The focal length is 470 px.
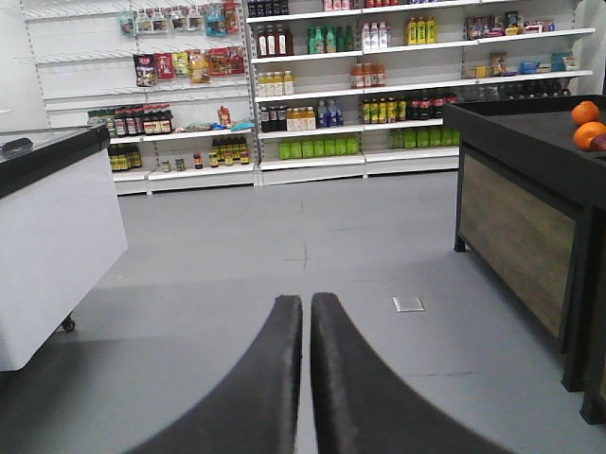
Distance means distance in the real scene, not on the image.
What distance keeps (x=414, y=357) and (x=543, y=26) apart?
3212mm

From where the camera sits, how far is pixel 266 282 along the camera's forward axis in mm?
2262

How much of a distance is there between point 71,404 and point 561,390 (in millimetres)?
1540

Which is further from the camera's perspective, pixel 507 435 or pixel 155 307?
pixel 155 307

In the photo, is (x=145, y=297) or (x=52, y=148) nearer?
(x=52, y=148)

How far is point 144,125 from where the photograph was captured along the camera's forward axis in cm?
390.5

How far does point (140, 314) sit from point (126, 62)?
8.931ft

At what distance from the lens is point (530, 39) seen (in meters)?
3.870

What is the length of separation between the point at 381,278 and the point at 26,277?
1463 mm

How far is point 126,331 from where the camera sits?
6.372ft

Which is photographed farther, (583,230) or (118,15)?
(118,15)

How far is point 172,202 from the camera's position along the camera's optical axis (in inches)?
144.83

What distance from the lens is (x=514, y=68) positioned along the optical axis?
3969mm

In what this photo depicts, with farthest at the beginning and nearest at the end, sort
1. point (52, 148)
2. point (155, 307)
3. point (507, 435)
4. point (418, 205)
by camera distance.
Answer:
point (418, 205) > point (155, 307) > point (52, 148) > point (507, 435)

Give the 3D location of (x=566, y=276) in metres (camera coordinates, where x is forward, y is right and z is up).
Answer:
(1.367, 0.773, -0.188)

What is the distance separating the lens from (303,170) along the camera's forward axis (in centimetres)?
391.9

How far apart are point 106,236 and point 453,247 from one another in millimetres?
1690

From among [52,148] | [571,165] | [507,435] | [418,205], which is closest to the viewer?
[571,165]

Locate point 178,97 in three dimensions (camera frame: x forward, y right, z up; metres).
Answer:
(4.080, -1.053, 0.992)

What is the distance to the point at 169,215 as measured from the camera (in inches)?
132.74

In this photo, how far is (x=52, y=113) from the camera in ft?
13.696

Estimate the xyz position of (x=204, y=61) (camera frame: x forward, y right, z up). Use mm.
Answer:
(3966, -800, 1275)

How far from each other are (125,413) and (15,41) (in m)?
3.538
